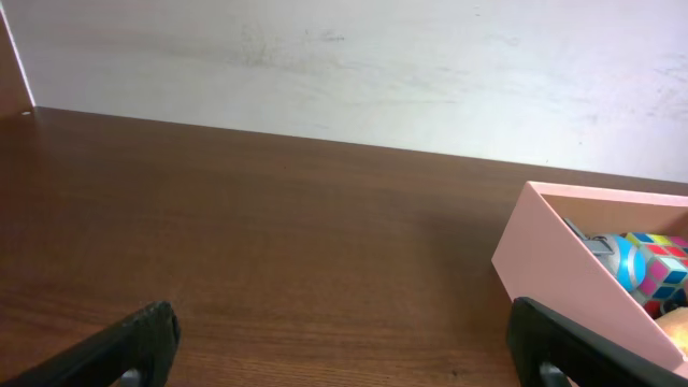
forward gripper travel left to the multicoloured puzzle cube at <664, 248> = 207 millimeters
the multicoloured puzzle cube at <664, 248> left or right of hand = right
